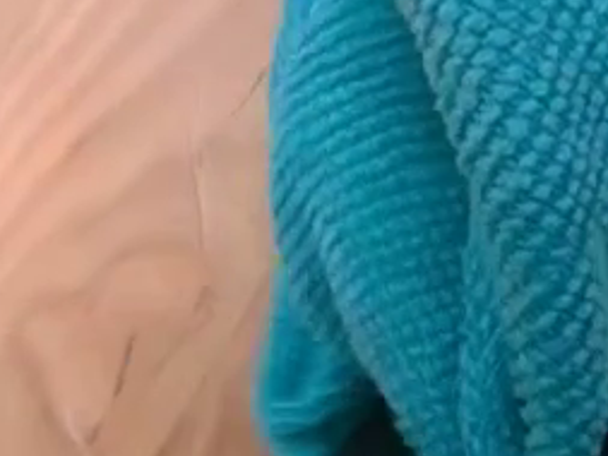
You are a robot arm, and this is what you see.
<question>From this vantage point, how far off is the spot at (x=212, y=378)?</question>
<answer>approximately 11.6 cm</answer>
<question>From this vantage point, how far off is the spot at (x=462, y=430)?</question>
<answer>approximately 7.5 cm</answer>
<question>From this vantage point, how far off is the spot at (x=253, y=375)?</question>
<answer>approximately 11.6 cm</answer>
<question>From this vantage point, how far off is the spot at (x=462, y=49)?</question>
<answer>approximately 7.4 cm</answer>
